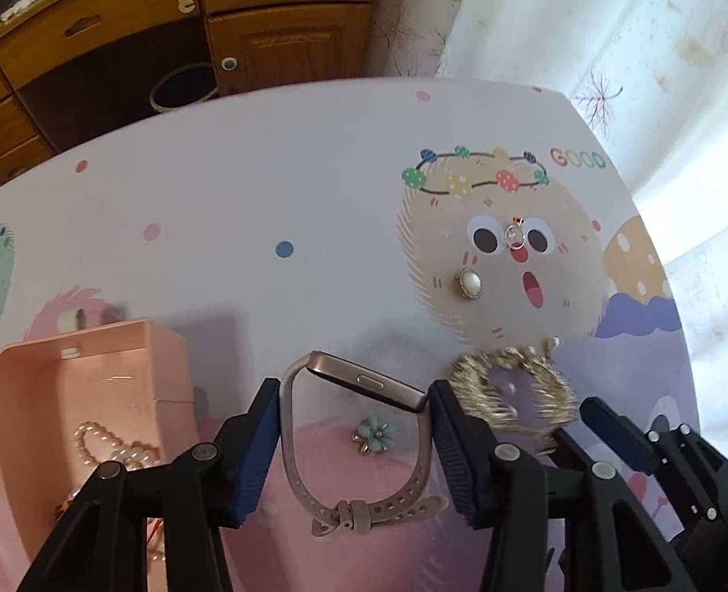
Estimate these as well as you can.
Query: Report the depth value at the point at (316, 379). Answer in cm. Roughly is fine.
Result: 18
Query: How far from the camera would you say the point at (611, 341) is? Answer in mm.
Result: 210
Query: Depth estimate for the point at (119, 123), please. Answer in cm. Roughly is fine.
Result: 77
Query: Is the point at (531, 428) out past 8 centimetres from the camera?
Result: Yes
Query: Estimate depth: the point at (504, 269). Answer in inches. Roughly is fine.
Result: 8
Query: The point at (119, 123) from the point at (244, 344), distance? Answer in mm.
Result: 1080
